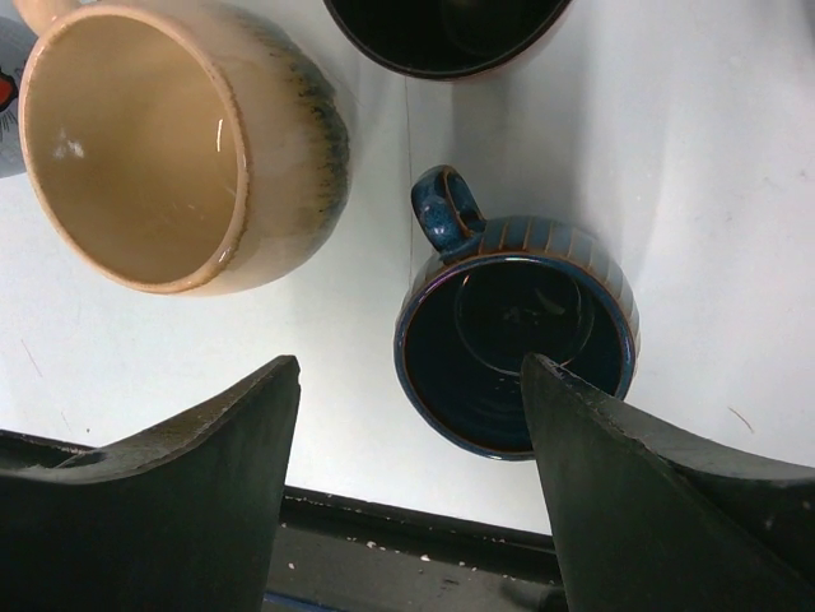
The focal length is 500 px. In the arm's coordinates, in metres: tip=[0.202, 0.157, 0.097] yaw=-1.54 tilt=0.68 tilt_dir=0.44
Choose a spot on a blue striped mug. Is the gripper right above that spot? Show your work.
Blue striped mug: at (511, 287)
Where the gripper would land: (460, 308)
Offset right in the image: about 0.020 m
Offset up in the image: about 0.008 m
Image right, in the arm's axes = (cos(yaw), sin(yaw)) = (cos(-1.54), sin(-1.54)) = (0.031, -1.000)
Image up, in the arm's axes = (-sin(yaw), cos(yaw)) = (1.000, 0.031)
Move = offset right * image right + offset up * image up = 0.020 * (0.031, -1.000) + 0.008 * (1.000, 0.031) = (0.009, -0.020) m
Target = tip + move = (0.202, 0.157) + (0.009, -0.020) = (0.211, 0.137) m
Distance to move = sqrt(0.009^2 + (-0.020)^2) = 0.022 m
Lined up (within 0.02 m)? 0.022 >= 0.02, so no
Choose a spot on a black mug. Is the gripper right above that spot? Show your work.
Black mug: at (465, 32)
Where the gripper would land: (460, 308)
Offset right in the image: about 0.000 m
Offset up in the image: about 0.106 m
Image right, in the arm's axes = (cos(yaw), sin(yaw)) = (cos(-1.54), sin(-1.54)) = (0.031, -1.000)
Image up, in the arm's axes = (-sin(yaw), cos(yaw)) = (1.000, 0.031)
Move = offset right * image right + offset up * image up = 0.000 * (0.031, -1.000) + 0.106 * (1.000, 0.031) = (0.106, 0.003) m
Target = tip + move = (0.202, 0.157) + (0.106, 0.003) = (0.308, 0.160) m
Distance to move = sqrt(0.106^2 + 0.003^2) = 0.106 m
Lined up (within 0.02 m)? 0.106 >= 0.02, so no
